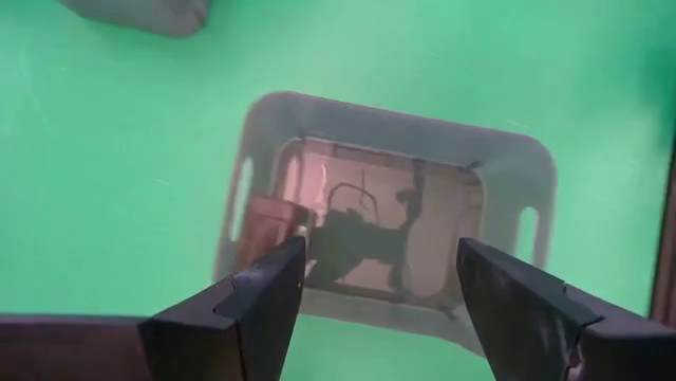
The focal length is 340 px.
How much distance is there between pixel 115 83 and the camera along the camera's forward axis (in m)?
0.29

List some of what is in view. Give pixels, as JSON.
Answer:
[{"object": "grey tray", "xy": [507, 181]}]

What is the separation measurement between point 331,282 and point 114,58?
0.873 ft

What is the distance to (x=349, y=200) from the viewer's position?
28.7 centimetres

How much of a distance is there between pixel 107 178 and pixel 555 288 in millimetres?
323

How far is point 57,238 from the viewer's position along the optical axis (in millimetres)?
279

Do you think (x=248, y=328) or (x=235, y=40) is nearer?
(x=248, y=328)

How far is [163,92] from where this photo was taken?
0.953ft

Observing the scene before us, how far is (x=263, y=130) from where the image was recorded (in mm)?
239

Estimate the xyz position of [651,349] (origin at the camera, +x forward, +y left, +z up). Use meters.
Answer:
(0.042, -0.039, -0.019)

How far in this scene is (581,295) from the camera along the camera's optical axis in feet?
0.22

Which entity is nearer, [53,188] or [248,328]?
[248,328]

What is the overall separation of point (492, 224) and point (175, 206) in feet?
0.87

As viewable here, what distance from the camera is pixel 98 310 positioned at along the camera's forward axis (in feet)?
0.90

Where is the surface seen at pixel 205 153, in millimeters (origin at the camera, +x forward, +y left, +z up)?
(287, 114, 33)

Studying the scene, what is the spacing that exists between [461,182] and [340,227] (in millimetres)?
109

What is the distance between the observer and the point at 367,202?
0.29 m
